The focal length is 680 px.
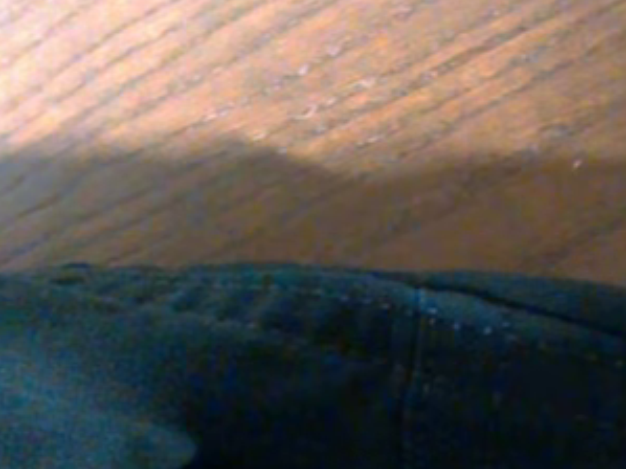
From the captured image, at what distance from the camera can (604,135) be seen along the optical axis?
10.9cm

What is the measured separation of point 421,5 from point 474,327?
0.225 feet

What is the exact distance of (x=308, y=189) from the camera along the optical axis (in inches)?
5.24

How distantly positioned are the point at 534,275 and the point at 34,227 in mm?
110

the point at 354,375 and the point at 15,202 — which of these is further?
the point at 15,202

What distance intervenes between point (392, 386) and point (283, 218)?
46mm

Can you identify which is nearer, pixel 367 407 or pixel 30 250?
pixel 367 407

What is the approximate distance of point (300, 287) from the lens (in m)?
0.108

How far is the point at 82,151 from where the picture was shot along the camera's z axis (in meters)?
0.162

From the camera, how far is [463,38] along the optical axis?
0.414 ft

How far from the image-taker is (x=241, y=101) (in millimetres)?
146

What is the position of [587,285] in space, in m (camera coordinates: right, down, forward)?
(0.040, 0.007, 0.093)

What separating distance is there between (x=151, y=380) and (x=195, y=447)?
1.3cm

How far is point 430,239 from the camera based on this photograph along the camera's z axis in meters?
0.119

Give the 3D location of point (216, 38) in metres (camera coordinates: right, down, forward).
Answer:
(-0.019, -0.041, 0.153)

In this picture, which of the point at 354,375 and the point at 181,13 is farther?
the point at 181,13

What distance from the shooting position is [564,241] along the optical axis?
108mm

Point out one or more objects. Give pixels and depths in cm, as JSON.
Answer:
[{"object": "slightly blurred black shorts", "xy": [516, 461], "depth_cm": 9.4}]
